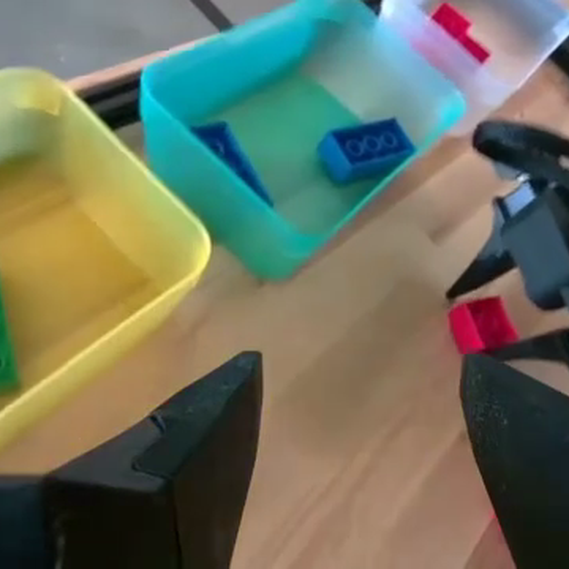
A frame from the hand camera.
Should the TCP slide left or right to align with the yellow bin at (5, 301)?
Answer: Left.
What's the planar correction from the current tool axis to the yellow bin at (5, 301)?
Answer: Left 16 centimeters, down 3 centimeters.
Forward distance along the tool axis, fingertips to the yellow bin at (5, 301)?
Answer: Around 13 centimeters.
